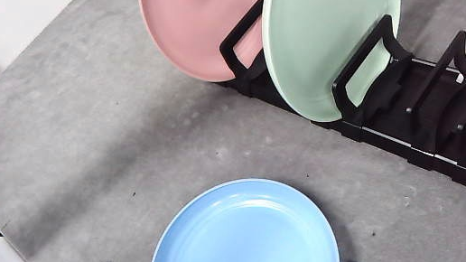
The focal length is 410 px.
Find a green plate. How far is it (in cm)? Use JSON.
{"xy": [323, 6], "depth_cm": 41.5}
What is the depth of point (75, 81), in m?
0.706
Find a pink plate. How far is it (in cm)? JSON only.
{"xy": [191, 12], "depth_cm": 51.8}
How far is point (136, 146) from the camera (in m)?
0.575
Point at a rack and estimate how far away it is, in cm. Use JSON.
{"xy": [440, 115], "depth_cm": 40.3}
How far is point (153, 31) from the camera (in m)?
0.495
